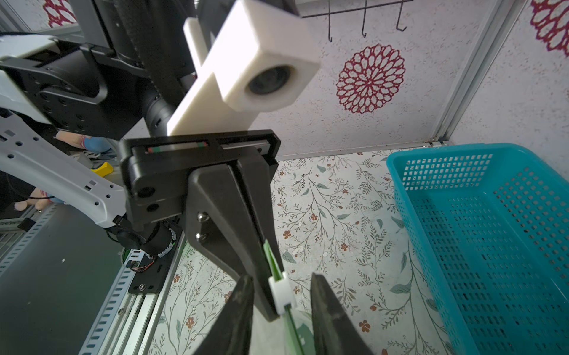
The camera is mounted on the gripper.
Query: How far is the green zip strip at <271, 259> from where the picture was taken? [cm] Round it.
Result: 10 cm
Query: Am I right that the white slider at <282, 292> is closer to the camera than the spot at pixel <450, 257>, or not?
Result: yes
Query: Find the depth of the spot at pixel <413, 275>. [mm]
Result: 373 mm
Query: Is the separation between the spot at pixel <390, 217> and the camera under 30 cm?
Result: no
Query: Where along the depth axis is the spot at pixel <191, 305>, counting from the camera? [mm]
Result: 395 mm
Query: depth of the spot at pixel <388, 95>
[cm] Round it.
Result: 55 cm
